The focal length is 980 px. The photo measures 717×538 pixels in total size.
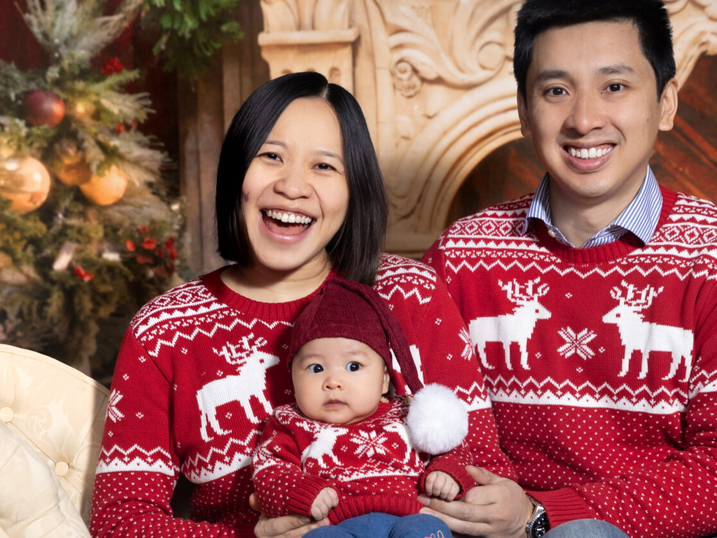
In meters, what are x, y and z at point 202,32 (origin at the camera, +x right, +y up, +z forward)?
(-0.50, 0.75, 3.16)

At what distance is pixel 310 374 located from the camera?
1.52 metres

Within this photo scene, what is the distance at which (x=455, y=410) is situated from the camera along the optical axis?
1.48m

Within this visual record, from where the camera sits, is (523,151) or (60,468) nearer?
(60,468)

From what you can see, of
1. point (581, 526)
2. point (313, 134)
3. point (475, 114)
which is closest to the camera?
point (581, 526)

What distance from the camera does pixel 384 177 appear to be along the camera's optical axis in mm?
3045

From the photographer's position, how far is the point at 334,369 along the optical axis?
1499 millimetres

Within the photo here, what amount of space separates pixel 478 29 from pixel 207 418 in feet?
5.85

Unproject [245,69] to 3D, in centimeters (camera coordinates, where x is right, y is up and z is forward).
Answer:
(-36, 64, 316)

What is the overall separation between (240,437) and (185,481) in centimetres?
23

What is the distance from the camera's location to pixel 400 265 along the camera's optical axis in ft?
5.90

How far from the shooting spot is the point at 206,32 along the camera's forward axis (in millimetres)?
3158

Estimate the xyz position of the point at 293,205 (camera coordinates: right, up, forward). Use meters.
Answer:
(-0.11, 0.11, 1.67)

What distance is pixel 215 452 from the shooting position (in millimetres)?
1646

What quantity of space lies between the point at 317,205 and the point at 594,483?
0.65 metres

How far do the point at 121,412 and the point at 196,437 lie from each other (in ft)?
0.43

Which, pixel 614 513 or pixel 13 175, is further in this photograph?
pixel 13 175

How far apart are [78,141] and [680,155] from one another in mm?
2001

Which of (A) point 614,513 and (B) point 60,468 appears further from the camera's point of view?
(B) point 60,468

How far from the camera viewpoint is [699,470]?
4.99ft

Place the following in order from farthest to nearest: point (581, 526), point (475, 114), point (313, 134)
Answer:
1. point (475, 114)
2. point (313, 134)
3. point (581, 526)

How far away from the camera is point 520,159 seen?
3.37 metres

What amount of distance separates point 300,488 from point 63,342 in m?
1.98
